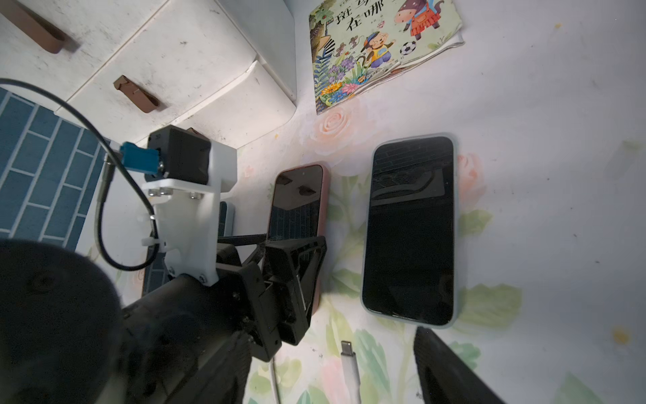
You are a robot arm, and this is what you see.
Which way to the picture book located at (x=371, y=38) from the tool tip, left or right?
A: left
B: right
B
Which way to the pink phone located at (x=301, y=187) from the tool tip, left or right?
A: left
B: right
A
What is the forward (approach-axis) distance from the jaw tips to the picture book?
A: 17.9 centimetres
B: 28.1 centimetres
B
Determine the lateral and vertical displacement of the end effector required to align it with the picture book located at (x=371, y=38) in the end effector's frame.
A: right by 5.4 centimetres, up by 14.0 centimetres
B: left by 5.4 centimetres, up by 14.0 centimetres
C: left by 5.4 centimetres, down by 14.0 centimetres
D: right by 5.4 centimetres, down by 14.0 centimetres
A
